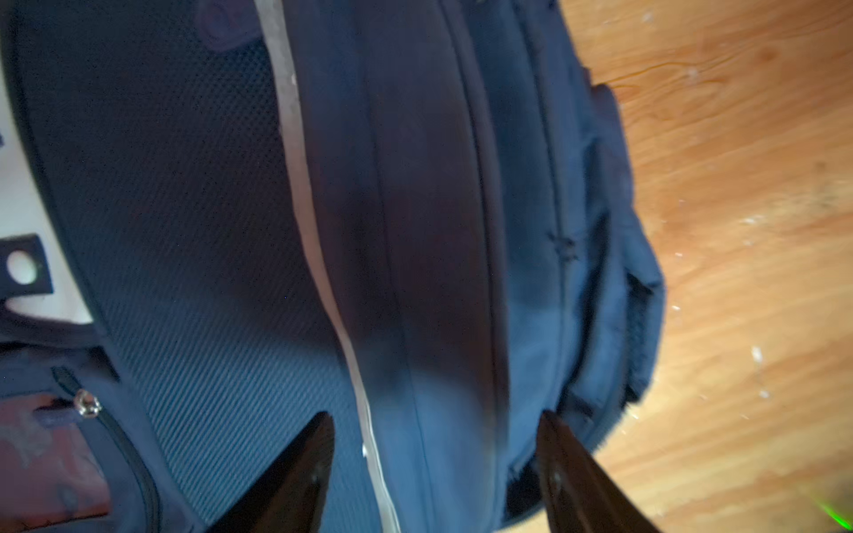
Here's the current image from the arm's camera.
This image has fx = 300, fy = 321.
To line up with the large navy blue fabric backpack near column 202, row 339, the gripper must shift left.
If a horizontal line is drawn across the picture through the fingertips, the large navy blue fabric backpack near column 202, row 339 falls above it.
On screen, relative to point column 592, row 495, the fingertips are higher.
